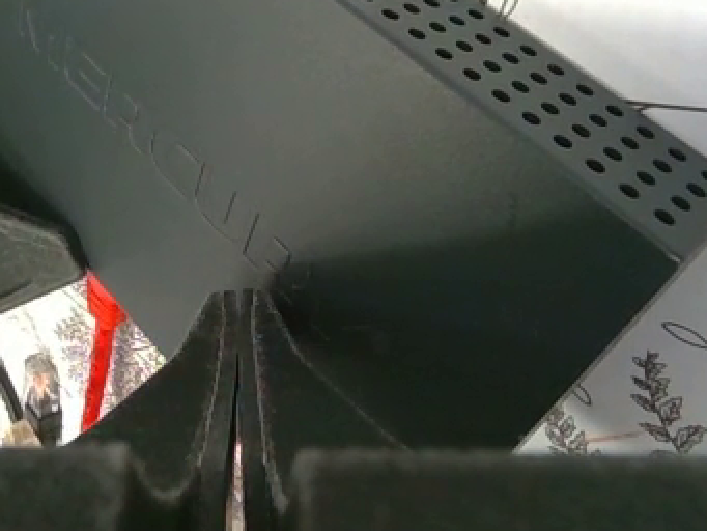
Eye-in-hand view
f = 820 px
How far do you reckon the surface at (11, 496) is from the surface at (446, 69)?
8.8 centimeters
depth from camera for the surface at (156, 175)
15.6 centimeters
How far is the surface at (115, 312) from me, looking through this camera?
21.9 centimeters
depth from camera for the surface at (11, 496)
3.2 centimeters
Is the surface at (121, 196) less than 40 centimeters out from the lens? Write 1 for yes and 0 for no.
1
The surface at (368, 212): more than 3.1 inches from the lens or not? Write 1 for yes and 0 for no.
1
